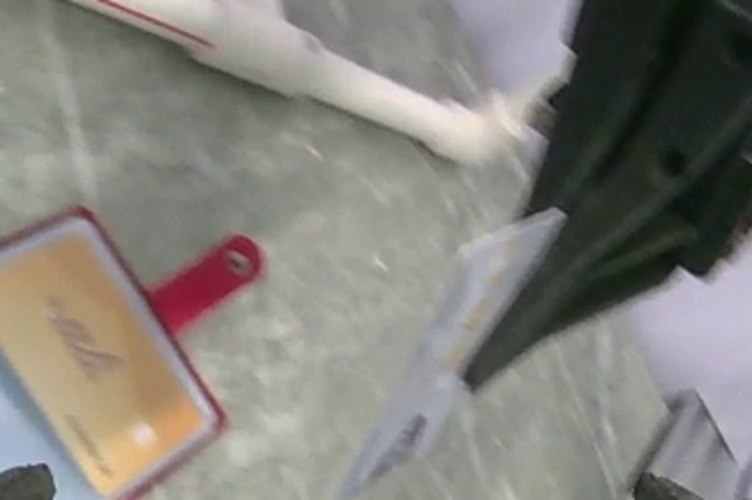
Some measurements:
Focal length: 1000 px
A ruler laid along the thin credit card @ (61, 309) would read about 9.0 centimetres.
